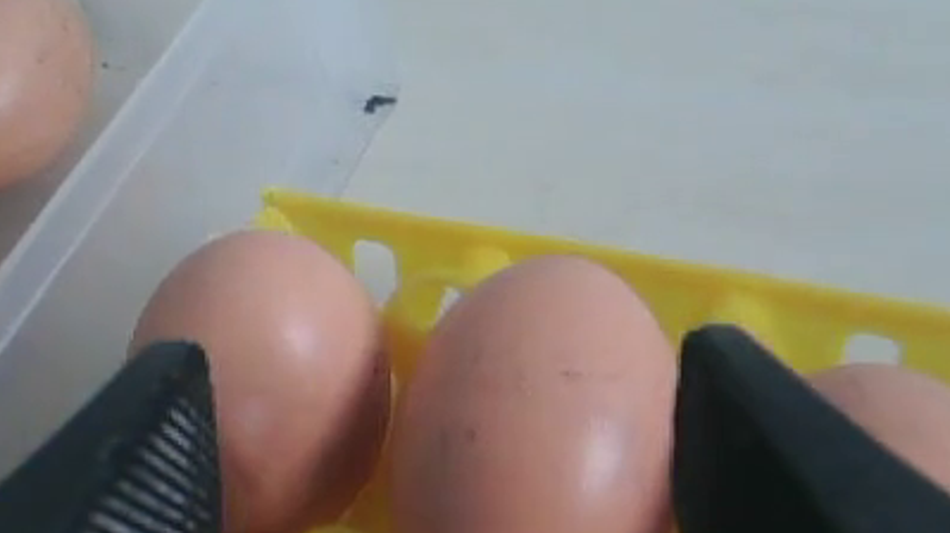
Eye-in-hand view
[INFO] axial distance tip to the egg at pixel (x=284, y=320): 1.9 inches
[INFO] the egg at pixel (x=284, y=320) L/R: Left
